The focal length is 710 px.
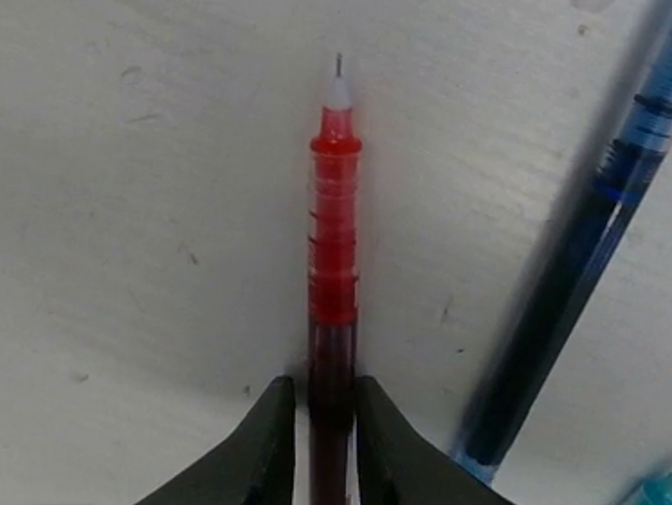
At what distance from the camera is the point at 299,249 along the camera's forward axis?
0.134 m

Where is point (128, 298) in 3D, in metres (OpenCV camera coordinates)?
(-0.041, 0.009, 0.140)

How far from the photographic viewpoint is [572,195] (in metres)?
0.127

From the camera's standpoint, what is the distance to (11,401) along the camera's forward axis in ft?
0.505

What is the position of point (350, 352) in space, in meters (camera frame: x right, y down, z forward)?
(0.003, 0.020, 0.140)

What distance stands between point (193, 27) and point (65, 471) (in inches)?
4.26

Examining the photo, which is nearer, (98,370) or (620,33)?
(620,33)

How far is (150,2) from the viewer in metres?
0.114

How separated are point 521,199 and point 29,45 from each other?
0.088 metres

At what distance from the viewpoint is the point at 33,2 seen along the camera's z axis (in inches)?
4.49

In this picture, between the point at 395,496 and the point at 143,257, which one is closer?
the point at 395,496

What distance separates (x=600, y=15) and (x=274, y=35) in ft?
0.169

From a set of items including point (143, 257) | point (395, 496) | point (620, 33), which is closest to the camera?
point (395, 496)

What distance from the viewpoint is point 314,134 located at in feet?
0.403

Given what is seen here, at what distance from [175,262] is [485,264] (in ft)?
0.194

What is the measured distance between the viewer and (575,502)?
16.4cm

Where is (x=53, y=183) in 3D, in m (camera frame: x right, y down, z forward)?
(-0.051, -0.013, 0.129)

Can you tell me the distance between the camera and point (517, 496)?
163 millimetres

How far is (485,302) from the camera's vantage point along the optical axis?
0.138 metres

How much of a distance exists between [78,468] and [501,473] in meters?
0.099

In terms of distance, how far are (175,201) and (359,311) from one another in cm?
4.1

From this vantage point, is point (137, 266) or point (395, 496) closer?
point (395, 496)

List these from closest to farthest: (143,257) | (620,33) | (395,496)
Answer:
(395,496) < (620,33) < (143,257)
